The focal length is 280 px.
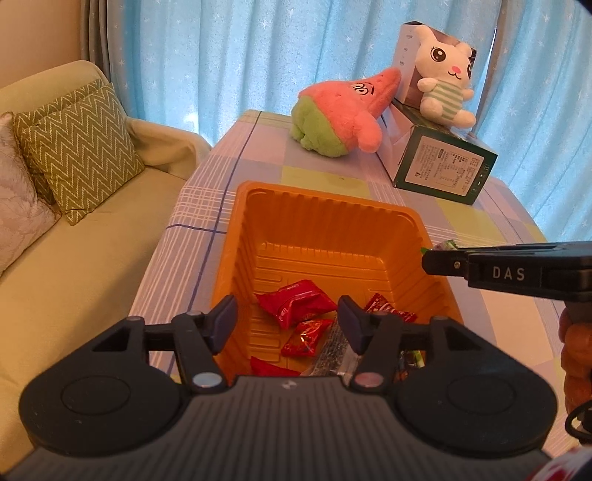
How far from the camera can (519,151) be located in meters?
0.625

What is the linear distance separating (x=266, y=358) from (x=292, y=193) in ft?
0.557

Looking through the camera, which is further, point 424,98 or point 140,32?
point 140,32

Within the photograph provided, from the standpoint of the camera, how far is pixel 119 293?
0.613 m

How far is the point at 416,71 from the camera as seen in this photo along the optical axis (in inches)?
16.32

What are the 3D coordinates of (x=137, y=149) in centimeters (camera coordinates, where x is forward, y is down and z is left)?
(92.9, -33.0, 59.4)

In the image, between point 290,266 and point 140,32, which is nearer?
point 290,266

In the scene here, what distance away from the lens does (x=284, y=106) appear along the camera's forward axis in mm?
808

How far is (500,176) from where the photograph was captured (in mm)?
707

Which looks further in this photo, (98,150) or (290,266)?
(98,150)

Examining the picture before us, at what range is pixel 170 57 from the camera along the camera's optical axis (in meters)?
0.841

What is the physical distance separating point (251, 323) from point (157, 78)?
1097 millimetres

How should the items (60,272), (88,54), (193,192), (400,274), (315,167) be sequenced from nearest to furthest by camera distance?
(400,274)
(193,192)
(315,167)
(60,272)
(88,54)

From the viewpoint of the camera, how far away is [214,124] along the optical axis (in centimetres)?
97.5

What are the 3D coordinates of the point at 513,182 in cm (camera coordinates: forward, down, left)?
(70.1, -17.4, -76.8)

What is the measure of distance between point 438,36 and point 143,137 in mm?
996

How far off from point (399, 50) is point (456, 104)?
21.1cm

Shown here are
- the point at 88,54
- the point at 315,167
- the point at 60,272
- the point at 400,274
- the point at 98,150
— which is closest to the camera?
the point at 400,274

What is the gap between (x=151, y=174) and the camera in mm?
935

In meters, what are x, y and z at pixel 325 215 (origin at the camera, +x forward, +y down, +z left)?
(0.309, -0.021, -0.041)

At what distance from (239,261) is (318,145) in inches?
13.21

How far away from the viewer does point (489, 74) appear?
50.2 cm

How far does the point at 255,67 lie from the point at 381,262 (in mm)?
739
